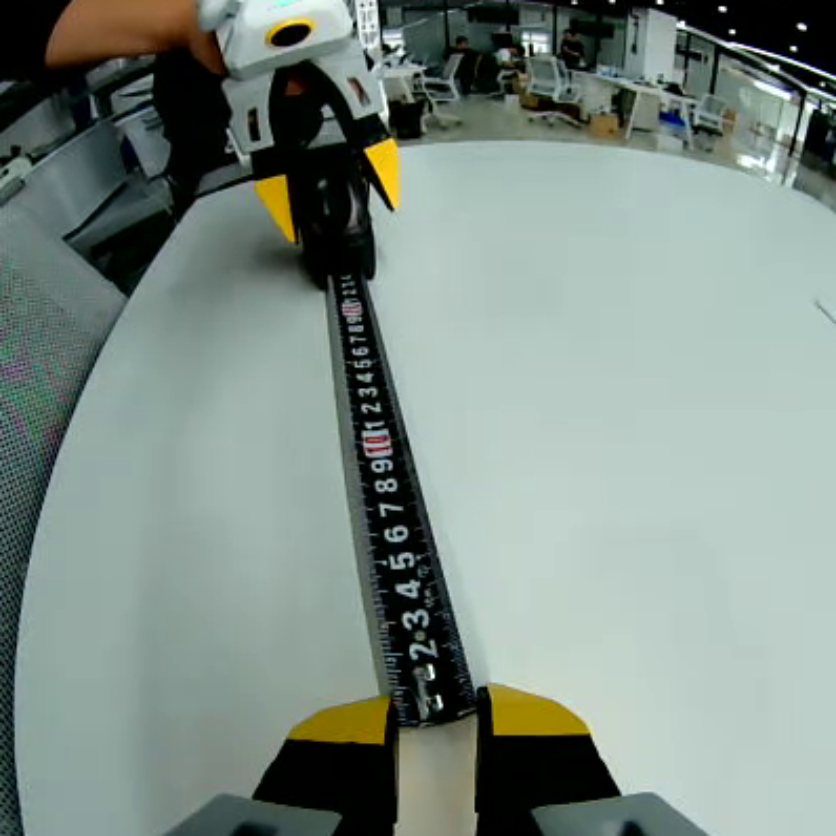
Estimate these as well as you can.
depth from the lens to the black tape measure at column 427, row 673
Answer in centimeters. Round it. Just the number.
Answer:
11
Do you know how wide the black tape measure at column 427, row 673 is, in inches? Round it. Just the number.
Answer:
1
